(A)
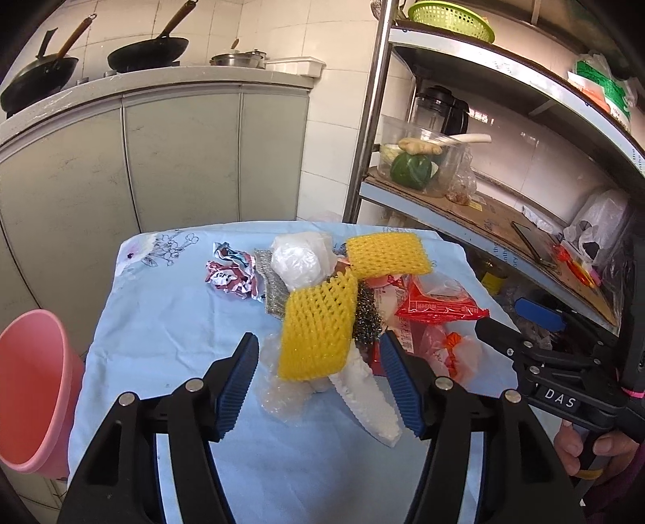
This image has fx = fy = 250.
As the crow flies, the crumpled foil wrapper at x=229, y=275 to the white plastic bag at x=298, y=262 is 75 millimetres.
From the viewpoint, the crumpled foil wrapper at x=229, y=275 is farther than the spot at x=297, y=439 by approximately 74 millimetres.
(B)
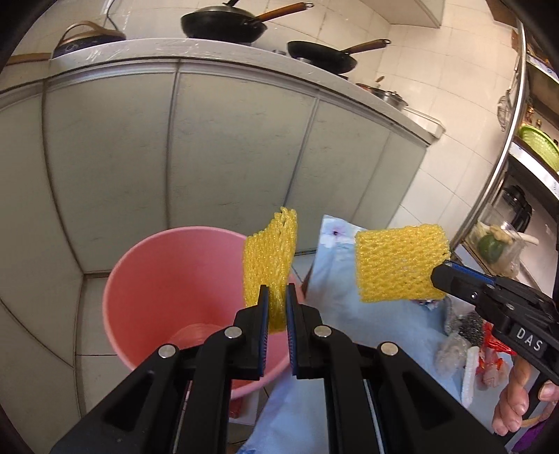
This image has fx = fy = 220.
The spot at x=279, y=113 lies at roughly 526 millimetres from the camera.
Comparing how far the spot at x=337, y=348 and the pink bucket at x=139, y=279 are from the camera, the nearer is the spot at x=337, y=348.
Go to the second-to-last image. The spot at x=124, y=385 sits 152 millimetres from the camera.
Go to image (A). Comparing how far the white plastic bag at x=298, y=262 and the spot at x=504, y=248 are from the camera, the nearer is the white plastic bag at x=298, y=262.
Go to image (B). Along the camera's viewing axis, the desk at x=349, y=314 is 244 millimetres out.
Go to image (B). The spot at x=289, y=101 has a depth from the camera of 509 millimetres.
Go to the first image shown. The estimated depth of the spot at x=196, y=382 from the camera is 74 millimetres.
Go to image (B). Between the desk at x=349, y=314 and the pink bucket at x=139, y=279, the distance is 270 millimetres.
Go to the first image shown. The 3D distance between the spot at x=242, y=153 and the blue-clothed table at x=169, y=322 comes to 732 millimetres.
